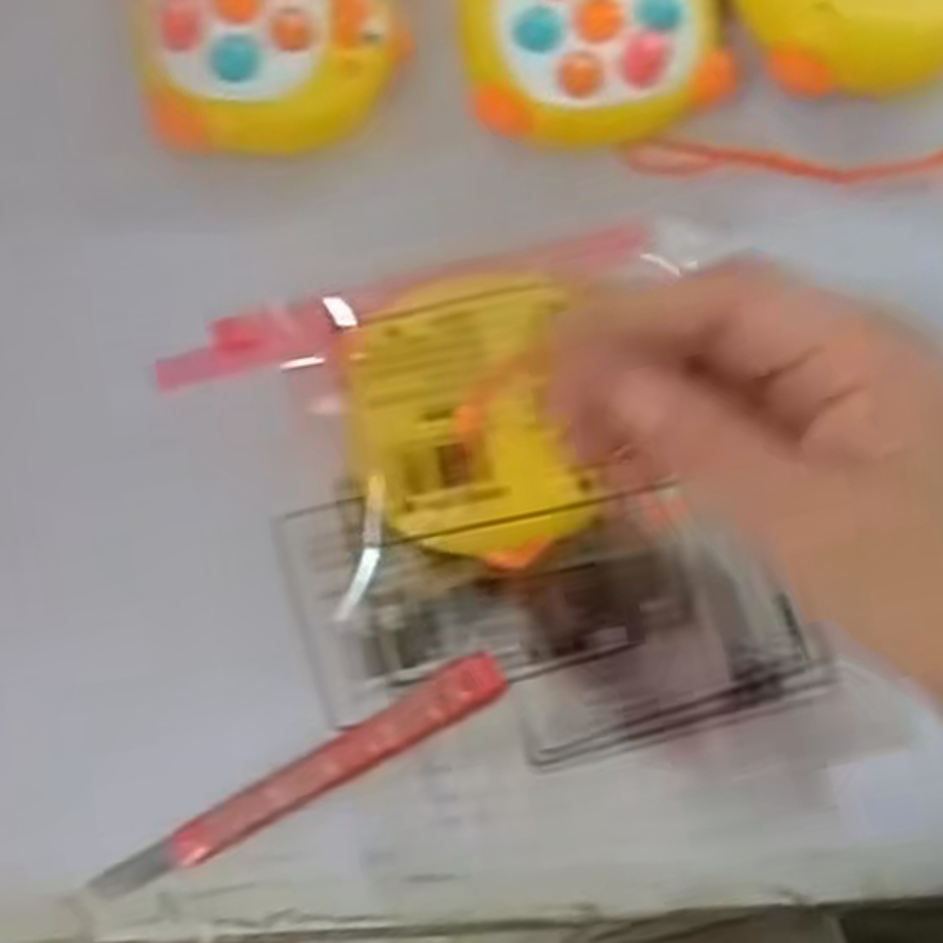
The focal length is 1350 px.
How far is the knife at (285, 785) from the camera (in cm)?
40.7
